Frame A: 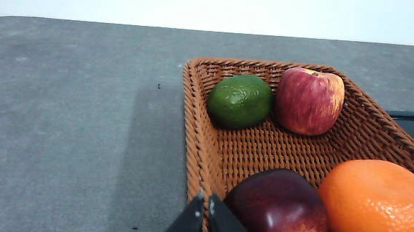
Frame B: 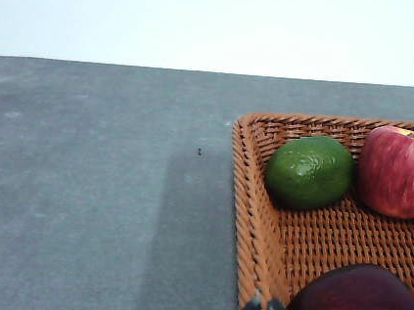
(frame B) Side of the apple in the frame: right.
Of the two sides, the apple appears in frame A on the right.
